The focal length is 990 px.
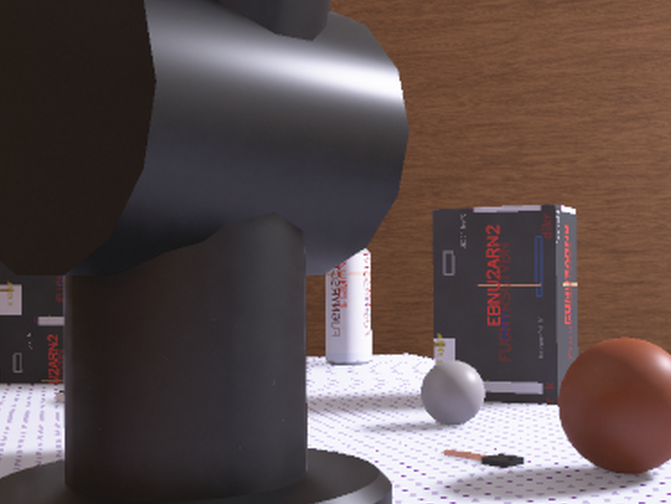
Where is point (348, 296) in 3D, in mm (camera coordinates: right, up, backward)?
(15, -51, -1137)

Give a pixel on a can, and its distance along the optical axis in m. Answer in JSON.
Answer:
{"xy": [349, 312], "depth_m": 1.136}

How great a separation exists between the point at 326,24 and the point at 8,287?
2.460 ft

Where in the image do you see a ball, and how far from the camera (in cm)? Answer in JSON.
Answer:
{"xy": [626, 405], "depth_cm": 44.9}

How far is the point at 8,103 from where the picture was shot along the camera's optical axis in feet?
0.956

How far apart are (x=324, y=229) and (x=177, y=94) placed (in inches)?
3.16

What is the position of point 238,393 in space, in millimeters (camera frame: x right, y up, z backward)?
(-28, -41, -287)

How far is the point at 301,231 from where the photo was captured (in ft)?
1.018

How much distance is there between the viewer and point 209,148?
10.49 inches

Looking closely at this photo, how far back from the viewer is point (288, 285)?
0.992 ft

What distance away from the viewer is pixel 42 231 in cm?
28.0

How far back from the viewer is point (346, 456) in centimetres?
34.7

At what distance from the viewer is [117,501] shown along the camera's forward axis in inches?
11.14

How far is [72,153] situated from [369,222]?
10.3 centimetres

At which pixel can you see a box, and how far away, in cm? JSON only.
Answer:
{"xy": [508, 297], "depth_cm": 76.8}

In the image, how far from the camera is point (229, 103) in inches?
10.56
